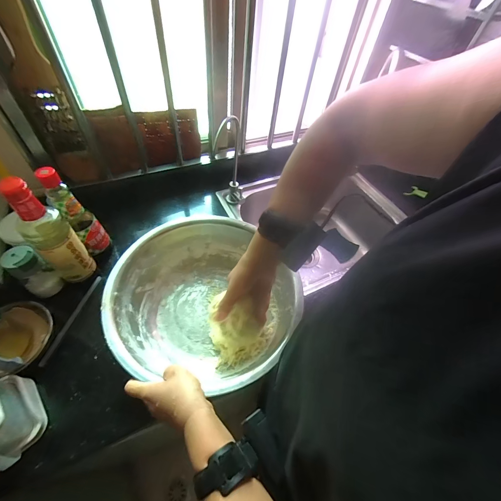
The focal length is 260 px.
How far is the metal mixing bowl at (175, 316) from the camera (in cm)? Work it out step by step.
Edge pixels: (101, 306), (303, 306)
Physical span ≈ 39.6 cm
Apparent span = 303 − 101 = 202 px
Depth = focal length × physical span / apparent span = 260 × 39.6 / 202 = 51.0 cm
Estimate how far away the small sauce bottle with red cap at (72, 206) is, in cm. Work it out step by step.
Edge pixels: (36, 169), (105, 250)
Physical span ≈ 21.1 cm
Apparent span = √((105 − 36)² + (250 − 169)²) = 106 px
Depth = focal length × physical span / apparent span = 260 × 21.1 / 106 = 51.8 cm
